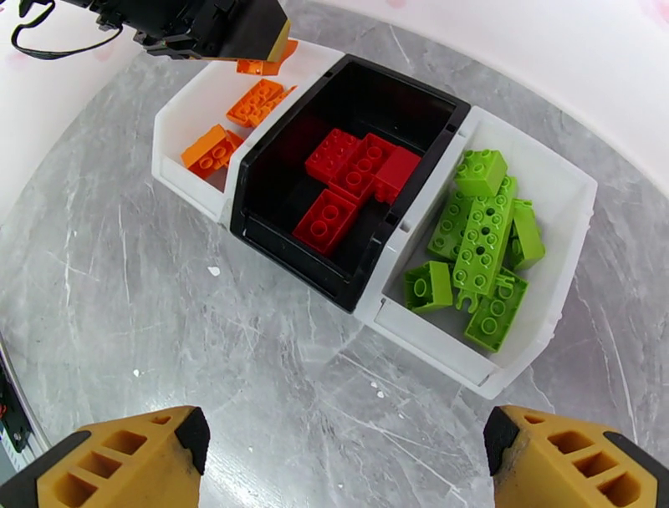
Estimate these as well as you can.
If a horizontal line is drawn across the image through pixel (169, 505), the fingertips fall above it.
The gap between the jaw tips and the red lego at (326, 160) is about 25.0 cm.
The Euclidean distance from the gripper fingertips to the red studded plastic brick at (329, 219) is 20.4 cm.
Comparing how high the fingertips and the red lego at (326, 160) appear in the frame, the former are lower.
